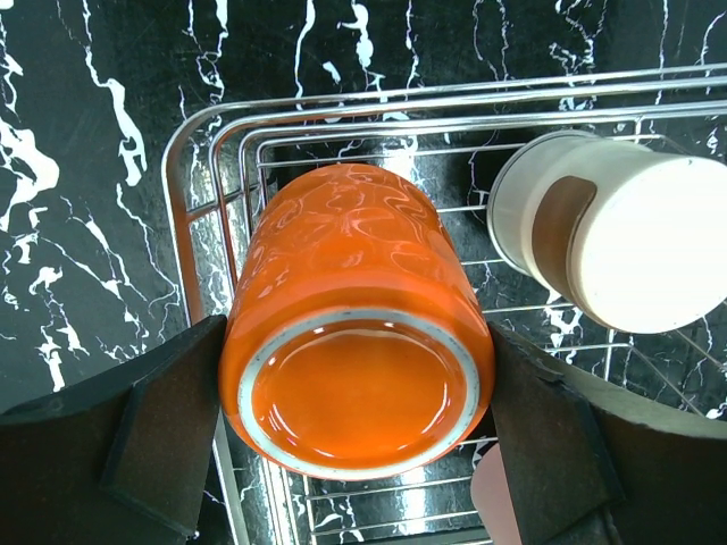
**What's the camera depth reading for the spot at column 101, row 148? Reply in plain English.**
Looks like 229 mm.

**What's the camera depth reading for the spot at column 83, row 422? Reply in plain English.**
Looks like 67 mm.

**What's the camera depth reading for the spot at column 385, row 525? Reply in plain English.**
Looks like 328 mm.

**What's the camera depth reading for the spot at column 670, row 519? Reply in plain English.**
Looks like 62 mm.

